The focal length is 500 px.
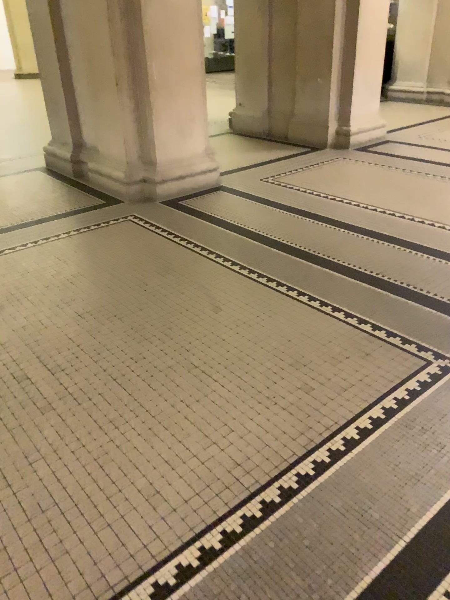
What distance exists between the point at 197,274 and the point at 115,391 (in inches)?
44.1

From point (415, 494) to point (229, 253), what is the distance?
6.60 ft

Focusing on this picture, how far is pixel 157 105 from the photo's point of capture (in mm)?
4098

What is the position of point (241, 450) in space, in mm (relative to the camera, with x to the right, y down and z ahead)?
(61, 546, 1730)

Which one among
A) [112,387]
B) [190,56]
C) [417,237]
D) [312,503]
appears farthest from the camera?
[190,56]

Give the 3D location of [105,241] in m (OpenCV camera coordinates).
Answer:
(-0.84, -0.37, 3.52)

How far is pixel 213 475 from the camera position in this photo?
163 cm

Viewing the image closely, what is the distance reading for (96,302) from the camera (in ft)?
8.92

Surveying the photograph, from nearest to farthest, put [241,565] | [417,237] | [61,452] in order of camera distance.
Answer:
[241,565] → [61,452] → [417,237]

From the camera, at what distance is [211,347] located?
230 cm

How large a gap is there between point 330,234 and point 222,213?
3.02ft

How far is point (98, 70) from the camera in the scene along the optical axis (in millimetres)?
4289

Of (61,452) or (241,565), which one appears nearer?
(241,565)

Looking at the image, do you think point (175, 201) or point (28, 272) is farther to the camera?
point (175, 201)

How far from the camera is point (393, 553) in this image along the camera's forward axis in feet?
4.50

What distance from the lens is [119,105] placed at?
4.07m

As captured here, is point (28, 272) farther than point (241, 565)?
Yes

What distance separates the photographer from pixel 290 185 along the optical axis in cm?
451

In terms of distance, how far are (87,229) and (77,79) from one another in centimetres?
193

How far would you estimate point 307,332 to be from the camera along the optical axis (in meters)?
2.38

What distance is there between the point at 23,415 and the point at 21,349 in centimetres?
48

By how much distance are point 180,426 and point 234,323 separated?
754 mm

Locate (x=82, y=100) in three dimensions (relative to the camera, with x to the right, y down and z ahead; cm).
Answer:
(-139, -189, 485)
